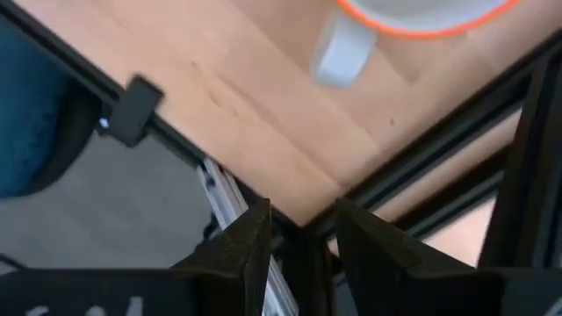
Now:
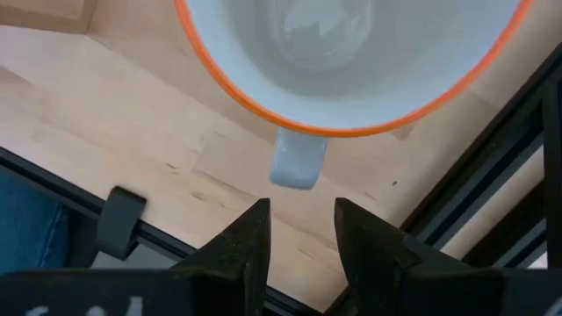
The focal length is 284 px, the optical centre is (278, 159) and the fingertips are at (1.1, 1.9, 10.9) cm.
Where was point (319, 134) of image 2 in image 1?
[373, 30]
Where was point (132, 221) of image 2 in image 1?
[146, 112]
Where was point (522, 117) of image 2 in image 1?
[511, 85]
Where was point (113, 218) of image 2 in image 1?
[129, 107]
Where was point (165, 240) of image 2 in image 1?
[175, 137]
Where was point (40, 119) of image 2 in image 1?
out of view
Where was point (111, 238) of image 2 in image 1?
[123, 125]
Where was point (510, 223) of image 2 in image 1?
[472, 174]
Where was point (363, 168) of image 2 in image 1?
[368, 103]
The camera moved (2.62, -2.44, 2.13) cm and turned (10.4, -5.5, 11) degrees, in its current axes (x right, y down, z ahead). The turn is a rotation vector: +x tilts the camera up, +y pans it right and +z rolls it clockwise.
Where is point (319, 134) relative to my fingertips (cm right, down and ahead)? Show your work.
Match in image 1: (373, 30)
Lens distortion: small
With the camera's turn undone = (373, 30) rotated by (-10.4, 5.5, -11) degrees = (376, 67)
Parallax in y = 67 - 134 = -67 px
Pixels from centre = 67 - 159 = -92 px
Depth = (focal length * move down - pixels from centre * move ahead) / parallax = (284 * (-2.44) - (-92) * 2.13) / (-67) = (-692.96 - (-195.96)) / (-67) = -497 / (-67) = 7.4 cm
Right of the camera = (x - centre x) * depth / focal length = (319 - 278) * 7.4 / 284 = 1.1 cm
Down from the camera = (y - centre y) * depth / focal length = (134 - 159) * 7.4 / 284 = -0.7 cm
From the fingertips = (right, down, depth) - fingertips = (1.1, -0.7, 7.4) - (1.1, 1.9, 10.9) = (0.0, -2.6, -3.5) cm
Between the fingers? no
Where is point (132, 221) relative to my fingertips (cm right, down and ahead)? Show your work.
Match in image 1: (146, 112)
Lens distortion: small
With the camera's turn undone = (146, 112) rotated by (-10.4, 5.5, -11) degrees = (177, 187)
Parallax in x = 177 - 132 = 45 px
Pixels from centre = 177 - 278 = -101 px
Depth = (focal length * move right - pixels from centre * move ahead) / parallax = (284 * 2.62 - (-101) * 2.13) / 45 = (744.08 - (-215.13)) / 45 = 959.21 / 45 = 21.3 cm
Right of the camera: about -11.1 cm
Down from the camera: about 4.7 cm
From the fingertips = (right, down, depth) - fingertips = (-11.1, 4.7, 21.3) - (1.1, 1.9, 10.9) = (-12.2, 2.8, 10.4) cm
Between the fingers? no
